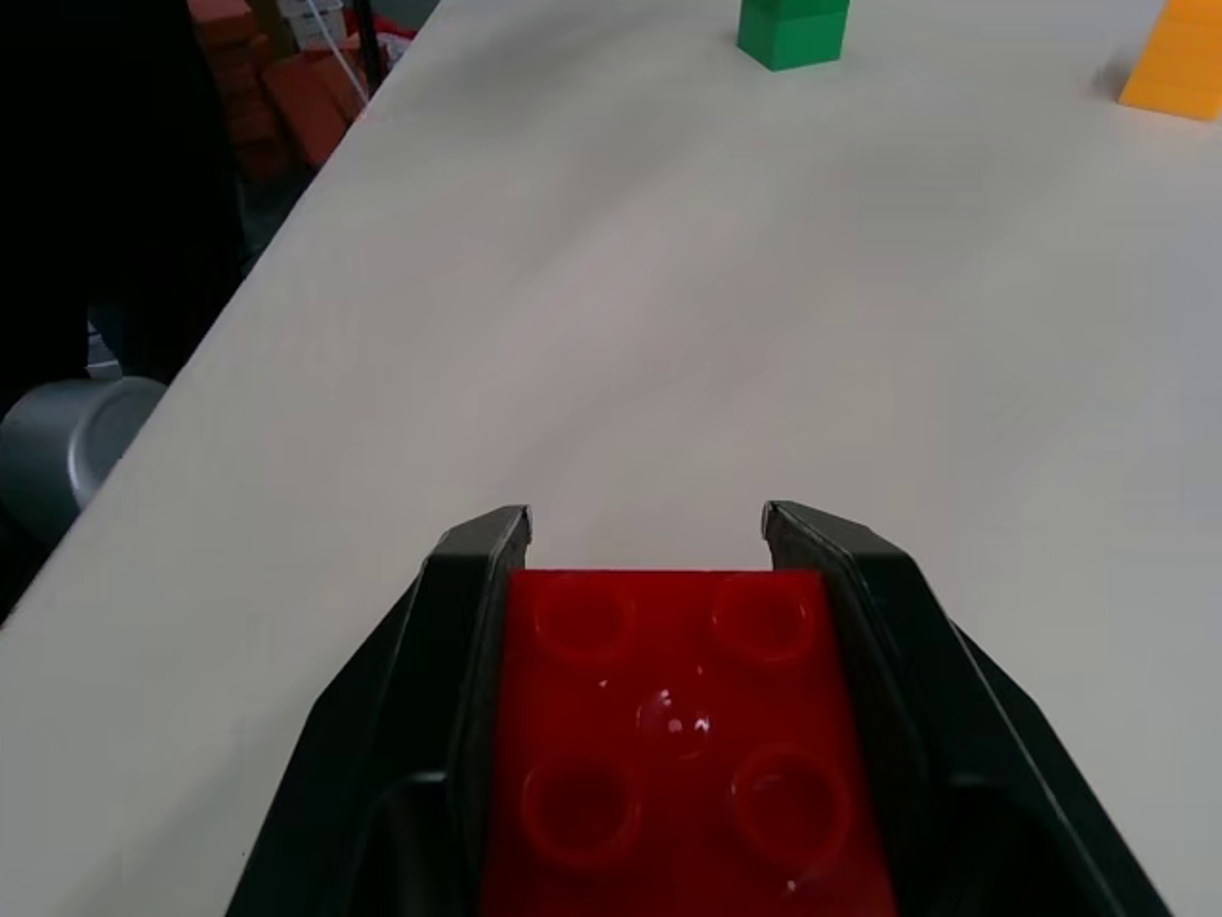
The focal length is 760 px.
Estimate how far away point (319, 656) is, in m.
0.133
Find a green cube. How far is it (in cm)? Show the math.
Position in the image: (783, 42)
Edge pixels: (740, 32), (840, 45)
Apparent span = sqrt((840 - 740)**2 + (45 - 32)**2) = 101 px
True span ~ 4.1 cm
Depth = focal length * true span / apparent span = 760 * 4.1 / 101 = 30.9 cm
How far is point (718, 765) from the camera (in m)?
0.066
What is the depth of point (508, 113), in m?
0.283
